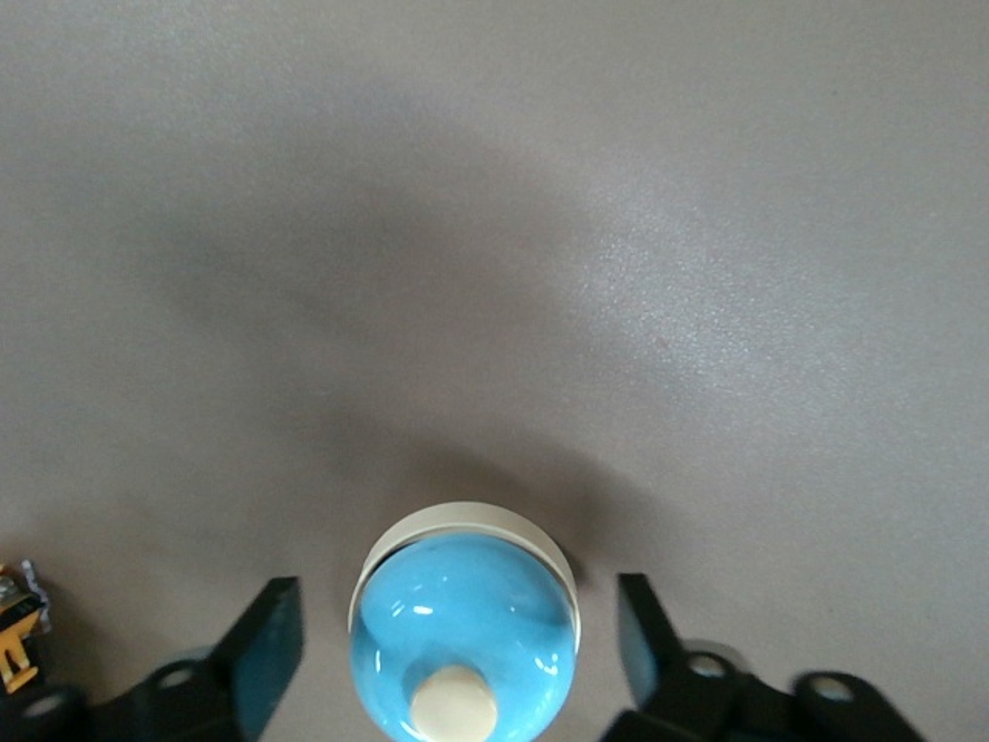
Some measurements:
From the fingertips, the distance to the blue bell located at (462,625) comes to 3cm.
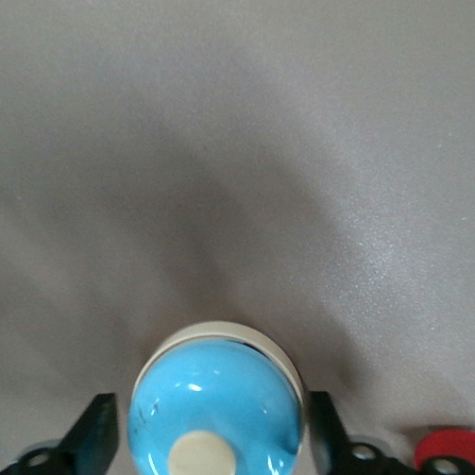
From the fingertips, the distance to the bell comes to 5cm.
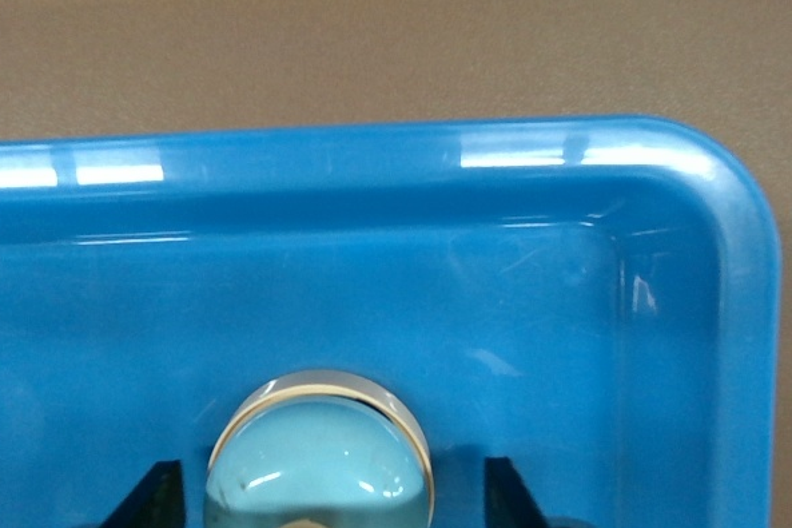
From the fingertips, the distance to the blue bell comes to 5cm.
